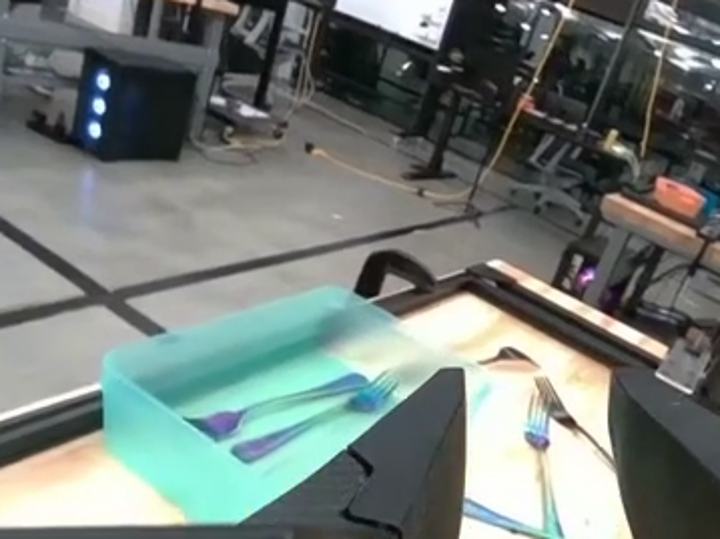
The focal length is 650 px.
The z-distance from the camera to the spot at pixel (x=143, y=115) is 3.32 m.
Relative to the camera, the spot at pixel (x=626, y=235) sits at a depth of 1.98 m.
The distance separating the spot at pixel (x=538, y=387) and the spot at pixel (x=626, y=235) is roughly 1.49 m.
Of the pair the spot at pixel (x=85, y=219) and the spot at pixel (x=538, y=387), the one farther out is the spot at pixel (x=85, y=219).
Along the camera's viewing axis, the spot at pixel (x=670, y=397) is 0.09 m out.
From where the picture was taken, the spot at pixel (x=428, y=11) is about 3.73 m away.
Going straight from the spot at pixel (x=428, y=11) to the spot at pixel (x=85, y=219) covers 2.19 m.
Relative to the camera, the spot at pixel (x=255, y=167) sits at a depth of 3.83 m.
